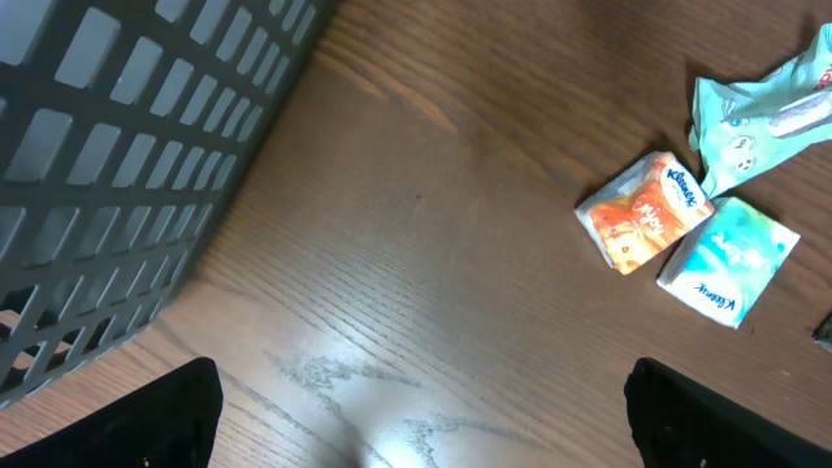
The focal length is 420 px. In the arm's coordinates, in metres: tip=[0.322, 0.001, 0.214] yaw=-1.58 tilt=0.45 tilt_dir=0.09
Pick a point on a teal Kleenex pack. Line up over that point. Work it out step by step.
Teal Kleenex pack: at (729, 258)
Going straight down, the gripper lands at: (430, 279)
Offset right in the image ≈ 0.195 m
Offset up in the image ≈ 0.021 m
Image right, in the arm's axes = (cos(yaw), sin(yaw)) = (cos(-1.58), sin(-1.58)) = (-0.009, -1.000)
Image up, in the arm's axes = (-sin(yaw), cos(yaw)) = (1.000, -0.009)
Move = offset right * image right + offset up * image up = 0.195 * (-0.009, -1.000) + 0.021 * (1.000, -0.009) = (0.019, -0.195) m
New position = tip + move = (0.322, 0.001) + (0.019, -0.195) = (0.341, -0.194) m
Distance to move = sqrt(0.019^2 + (-0.195)^2) = 0.196 m
Lined up already (within 0.02 m)? 0.196 >= 0.02, so no
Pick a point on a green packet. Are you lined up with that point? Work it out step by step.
Green packet: at (761, 118)
Going straight down, the gripper lands at: (430, 279)
Offset right in the image ≈ 0.206 m
Offset up in the image ≈ 0.109 m
Image right, in the arm's axes = (cos(yaw), sin(yaw)) = (cos(-1.58), sin(-1.58)) = (-0.009, -1.000)
Image up, in the arm's axes = (-sin(yaw), cos(yaw)) = (1.000, -0.009)
Move = offset right * image right + offset up * image up = 0.206 * (-0.009, -1.000) + 0.109 * (1.000, -0.009) = (0.107, -0.207) m
New position = tip + move = (0.322, 0.001) + (0.107, -0.207) = (0.429, -0.206) m
Distance to move = sqrt(0.107^2 + (-0.207)^2) = 0.233 m
Lined up (within 0.02 m)? 0.233 >= 0.02, so no
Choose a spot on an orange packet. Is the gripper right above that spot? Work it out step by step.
Orange packet: at (651, 206)
Going straight down, the gripper lands at: (430, 279)
Offset right in the image ≈ 0.144 m
Offset up in the image ≈ 0.053 m
Image right, in the arm's axes = (cos(yaw), sin(yaw)) = (cos(-1.58), sin(-1.58)) = (-0.009, -1.000)
Image up, in the arm's axes = (-sin(yaw), cos(yaw)) = (1.000, -0.009)
Move = offset right * image right + offset up * image up = 0.144 * (-0.009, -1.000) + 0.053 * (1.000, -0.009) = (0.052, -0.144) m
New position = tip + move = (0.322, 0.001) + (0.052, -0.144) = (0.374, -0.143) m
Distance to move = sqrt(0.052^2 + (-0.144)^2) = 0.153 m
Lined up (within 0.02 m)? 0.153 >= 0.02, so no
